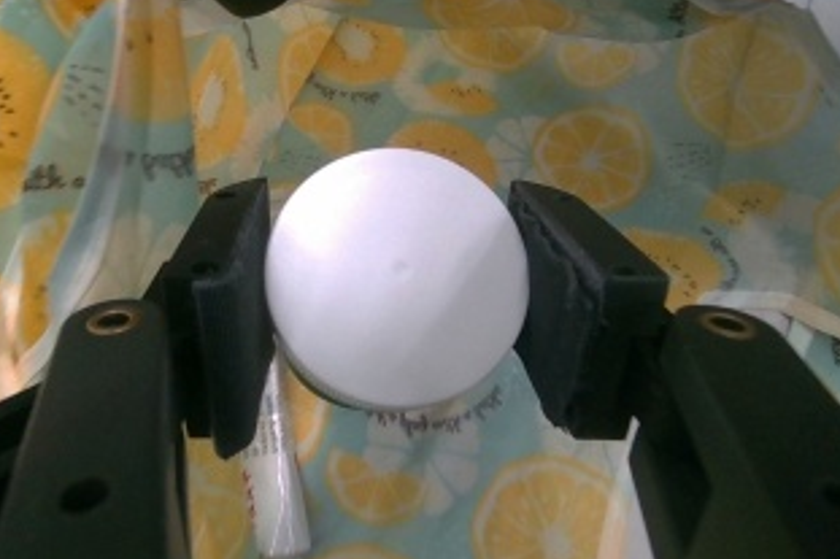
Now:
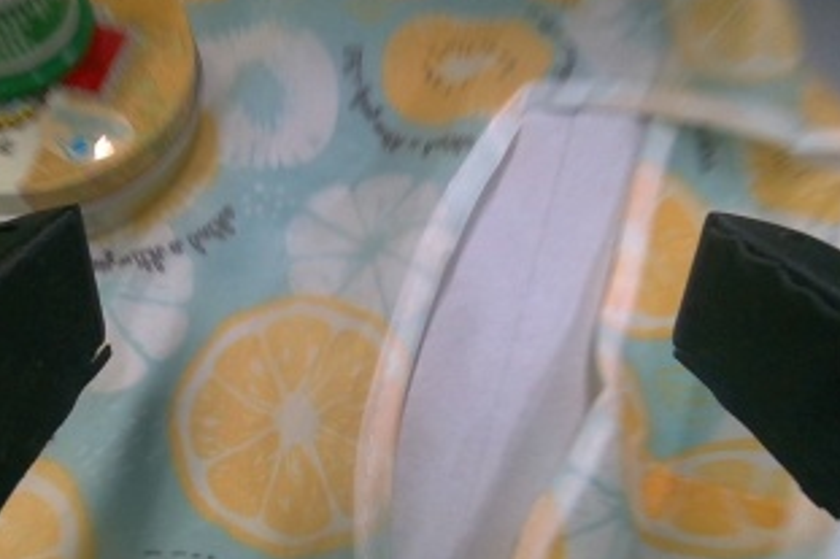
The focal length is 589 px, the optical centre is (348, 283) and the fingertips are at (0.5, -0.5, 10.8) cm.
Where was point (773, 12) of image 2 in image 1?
out of view
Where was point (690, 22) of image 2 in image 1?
[830, 262]
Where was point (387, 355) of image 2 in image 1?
[613, 504]
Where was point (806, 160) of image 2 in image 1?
out of view
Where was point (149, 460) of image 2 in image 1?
out of view
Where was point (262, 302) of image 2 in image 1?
[523, 457]
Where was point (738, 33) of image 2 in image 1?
out of view
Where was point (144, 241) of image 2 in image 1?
[449, 412]
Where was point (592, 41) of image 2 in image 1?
[751, 259]
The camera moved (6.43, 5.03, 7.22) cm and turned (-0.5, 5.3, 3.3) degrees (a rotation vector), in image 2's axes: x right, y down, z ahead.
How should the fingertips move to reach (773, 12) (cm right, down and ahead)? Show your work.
Match in image 1: out of view, so can't triangulate
Estimated depth ~ 14.3 cm
Right of the camera ~ 10.5 cm
Down from the camera ~ -6.7 cm
Offset = (right, down, depth) - fingertips = (10.5, -6.7, 14.3) - (0.5, -0.5, 10.8) = (10.0, -6.2, 3.5) cm
Between the fingers? no
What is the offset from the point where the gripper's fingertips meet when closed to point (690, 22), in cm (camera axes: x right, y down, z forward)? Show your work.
Match in image 1: (830, 262)
Lens distortion: small
Corrected for the turn = (830, 262) rotated by (0.5, -5.3, -3.3) degrees = (743, 234)
Shift in y = 234 - 22 = 212 px
Pixels from centre = 234 - 283 = -49 px
Depth = (focal length * move down - pixels from centre * move ahead) / shift = (589 * 5.03 - (-49) * 7.22) / 212 = (2962.67 - (-353.78)) / 212 = 3316.45 / 212 = 15.6 cm
Right of the camera ~ 9.2 cm
Down from the camera ~ -7.0 cm
Offset = (right, down, depth) - fingertips = (9.2, -7.0, 15.6) - (0.5, -0.5, 10.8) = (8.7, -6.5, 4.8) cm
Between the fingers? no
